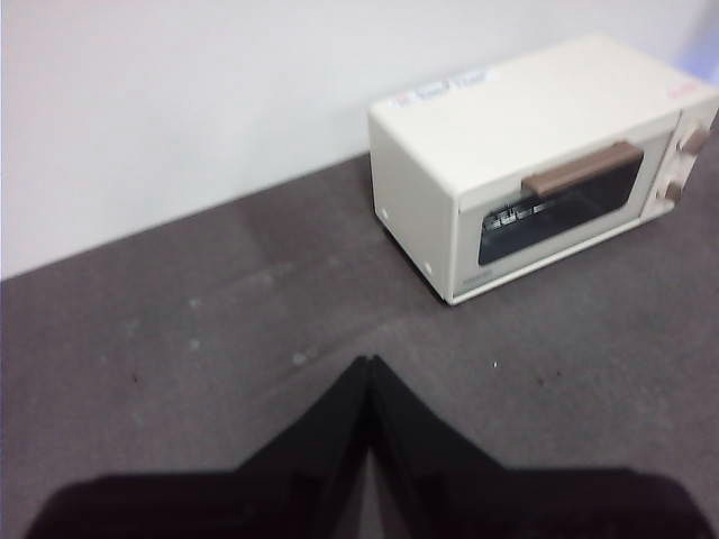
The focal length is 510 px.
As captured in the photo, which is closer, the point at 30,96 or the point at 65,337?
the point at 30,96

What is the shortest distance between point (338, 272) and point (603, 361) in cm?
34.8

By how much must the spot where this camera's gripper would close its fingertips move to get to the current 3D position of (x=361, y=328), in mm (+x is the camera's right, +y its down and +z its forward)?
(-9, 44, 517)

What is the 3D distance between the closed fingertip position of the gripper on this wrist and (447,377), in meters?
0.48

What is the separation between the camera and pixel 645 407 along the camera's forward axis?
1.771ft

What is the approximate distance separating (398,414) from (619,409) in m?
0.53

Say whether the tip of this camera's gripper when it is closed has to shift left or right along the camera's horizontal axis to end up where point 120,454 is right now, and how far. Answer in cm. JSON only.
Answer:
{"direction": "left", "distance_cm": 26.6}

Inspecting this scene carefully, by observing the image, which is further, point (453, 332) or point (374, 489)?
point (453, 332)

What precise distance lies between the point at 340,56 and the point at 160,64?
254mm

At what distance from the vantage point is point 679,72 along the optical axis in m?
0.60

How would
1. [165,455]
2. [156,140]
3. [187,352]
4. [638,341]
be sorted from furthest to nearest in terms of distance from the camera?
[156,140] → [187,352] → [638,341] → [165,455]

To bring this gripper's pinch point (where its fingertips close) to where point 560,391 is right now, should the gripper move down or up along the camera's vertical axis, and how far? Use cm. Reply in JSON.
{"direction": "down", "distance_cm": 10.3}

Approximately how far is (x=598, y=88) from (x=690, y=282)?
272 mm

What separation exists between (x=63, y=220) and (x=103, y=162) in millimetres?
109

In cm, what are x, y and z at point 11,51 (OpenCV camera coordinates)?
(-39.5, -24.3, 56.4)

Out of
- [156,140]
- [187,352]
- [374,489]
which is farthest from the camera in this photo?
[156,140]

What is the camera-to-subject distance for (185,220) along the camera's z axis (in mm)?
808

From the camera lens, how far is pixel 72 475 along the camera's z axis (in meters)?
0.54

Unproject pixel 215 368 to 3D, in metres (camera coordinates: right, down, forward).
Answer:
(-0.184, 0.119, 0.617)

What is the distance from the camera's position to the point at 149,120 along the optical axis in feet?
2.25

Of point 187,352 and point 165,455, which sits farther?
point 187,352

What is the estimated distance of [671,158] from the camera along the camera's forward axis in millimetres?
612

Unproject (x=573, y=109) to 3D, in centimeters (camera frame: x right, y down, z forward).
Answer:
(22.7, -17.8, 56.7)

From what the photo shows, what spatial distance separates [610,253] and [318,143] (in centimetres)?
47.3

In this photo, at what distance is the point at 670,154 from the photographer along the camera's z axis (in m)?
0.60

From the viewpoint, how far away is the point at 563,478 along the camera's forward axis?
0.181 ft

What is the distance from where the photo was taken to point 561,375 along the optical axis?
57.2 centimetres
